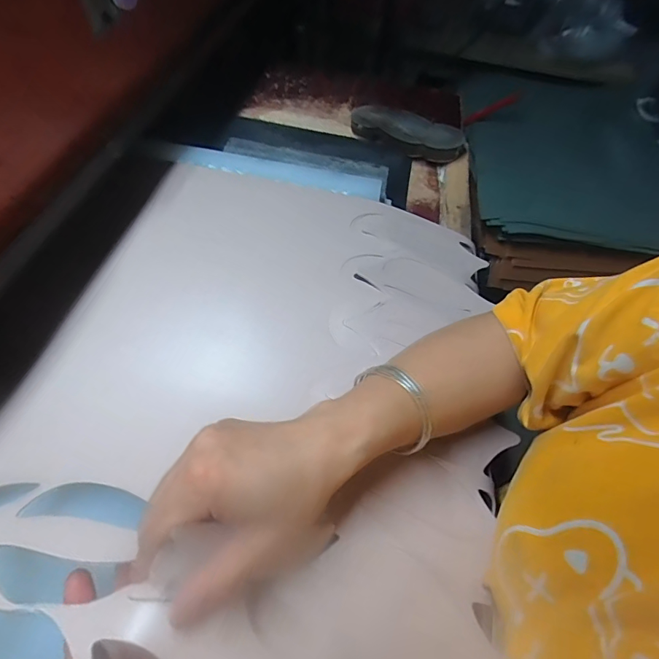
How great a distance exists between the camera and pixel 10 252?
35.3 centimetres

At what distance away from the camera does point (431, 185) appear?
0.68 meters

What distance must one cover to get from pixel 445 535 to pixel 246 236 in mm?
407

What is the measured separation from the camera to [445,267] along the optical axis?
49.6cm

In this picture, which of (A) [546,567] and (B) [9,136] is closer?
(A) [546,567]

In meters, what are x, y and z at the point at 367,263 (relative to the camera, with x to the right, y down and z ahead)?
(0.042, -0.073, 0.464)

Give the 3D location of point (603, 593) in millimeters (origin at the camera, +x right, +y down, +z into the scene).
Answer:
(122, 118, 187)

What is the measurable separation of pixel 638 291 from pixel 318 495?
200 mm

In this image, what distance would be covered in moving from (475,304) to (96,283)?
0.46 meters

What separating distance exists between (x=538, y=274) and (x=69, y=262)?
105.7 cm

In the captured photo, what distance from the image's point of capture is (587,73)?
159.5cm

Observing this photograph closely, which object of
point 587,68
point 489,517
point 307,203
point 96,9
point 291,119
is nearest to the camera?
point 489,517

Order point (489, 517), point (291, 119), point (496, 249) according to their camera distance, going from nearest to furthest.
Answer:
1. point (489, 517)
2. point (291, 119)
3. point (496, 249)

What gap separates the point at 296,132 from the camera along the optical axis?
28.21 inches

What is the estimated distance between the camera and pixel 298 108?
77.4 centimetres

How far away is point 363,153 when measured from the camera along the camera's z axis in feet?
2.34

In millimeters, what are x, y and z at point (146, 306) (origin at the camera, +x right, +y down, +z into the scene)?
(-240, -30, 552)

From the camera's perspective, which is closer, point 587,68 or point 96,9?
point 96,9

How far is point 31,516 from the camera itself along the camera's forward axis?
0.26 metres

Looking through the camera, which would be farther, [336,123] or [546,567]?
[336,123]

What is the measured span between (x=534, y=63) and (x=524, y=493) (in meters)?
2.08

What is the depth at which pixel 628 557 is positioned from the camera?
18.6 centimetres

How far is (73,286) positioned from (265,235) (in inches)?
9.43
